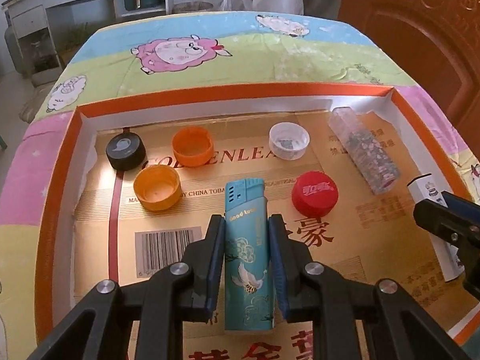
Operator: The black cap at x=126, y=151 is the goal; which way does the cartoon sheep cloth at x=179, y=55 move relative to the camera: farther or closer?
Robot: Closer
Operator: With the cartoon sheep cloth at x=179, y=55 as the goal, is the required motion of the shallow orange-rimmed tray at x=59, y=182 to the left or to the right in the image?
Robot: Right
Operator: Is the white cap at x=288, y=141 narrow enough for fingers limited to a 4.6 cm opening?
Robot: Yes
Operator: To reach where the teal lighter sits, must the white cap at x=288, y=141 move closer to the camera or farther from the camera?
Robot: Closer
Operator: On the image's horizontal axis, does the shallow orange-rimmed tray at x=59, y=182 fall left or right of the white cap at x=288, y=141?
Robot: Left
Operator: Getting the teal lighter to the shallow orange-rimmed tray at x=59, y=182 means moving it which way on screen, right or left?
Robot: Left
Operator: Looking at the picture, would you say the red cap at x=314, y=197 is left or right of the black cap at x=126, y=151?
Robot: Right
